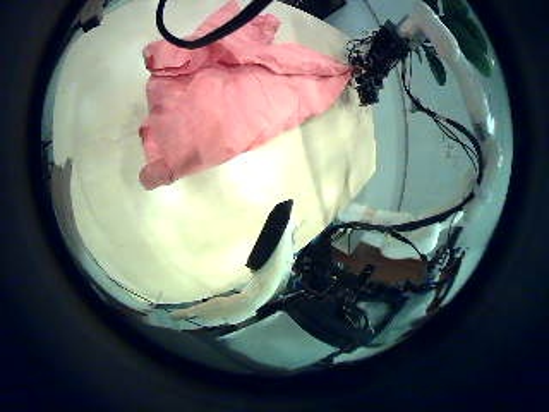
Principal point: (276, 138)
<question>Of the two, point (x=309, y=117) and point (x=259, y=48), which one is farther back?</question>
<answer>point (x=309, y=117)</answer>
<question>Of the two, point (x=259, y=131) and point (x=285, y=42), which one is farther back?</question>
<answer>point (x=285, y=42)</answer>
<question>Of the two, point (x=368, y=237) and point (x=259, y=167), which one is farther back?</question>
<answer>point (x=368, y=237)</answer>
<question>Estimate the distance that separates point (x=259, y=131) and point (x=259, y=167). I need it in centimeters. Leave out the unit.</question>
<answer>8.0</answer>
